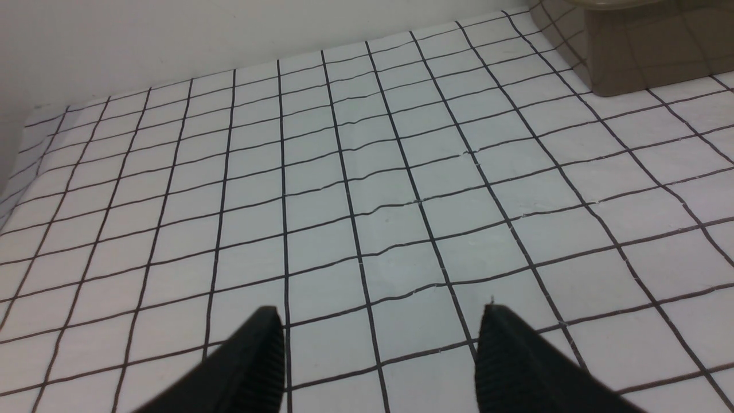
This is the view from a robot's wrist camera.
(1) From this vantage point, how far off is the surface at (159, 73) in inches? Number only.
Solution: 22
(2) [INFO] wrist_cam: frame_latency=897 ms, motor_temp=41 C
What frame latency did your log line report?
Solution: 897 ms
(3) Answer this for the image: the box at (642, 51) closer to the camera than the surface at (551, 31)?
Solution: Yes
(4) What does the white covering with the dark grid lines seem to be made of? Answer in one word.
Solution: Fabric
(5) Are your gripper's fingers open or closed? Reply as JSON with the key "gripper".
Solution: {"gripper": "open"}
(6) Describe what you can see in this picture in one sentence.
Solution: Two dark gripper fingers reach over a white surface with a black grid pattern, with part of a brown, box-like object at the top right.
